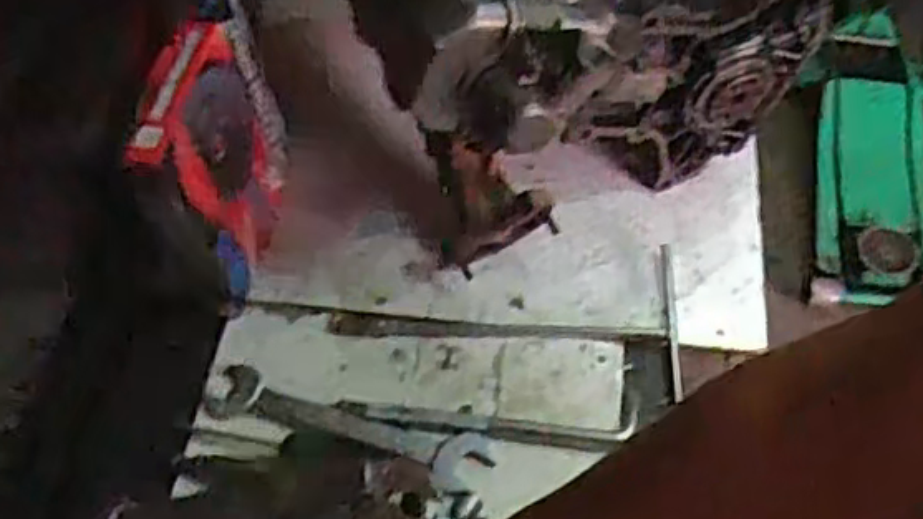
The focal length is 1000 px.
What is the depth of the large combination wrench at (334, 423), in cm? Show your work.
Edges: (213, 386), (490, 467)
Real span across the view ≈ 24.8 cm
Span in the image = √((490 − 213)² + (467 − 386)²) = 289 px
Distance = focal length × real span / span in the image = 1000 × 24.8 / 289 = 85.8 cm
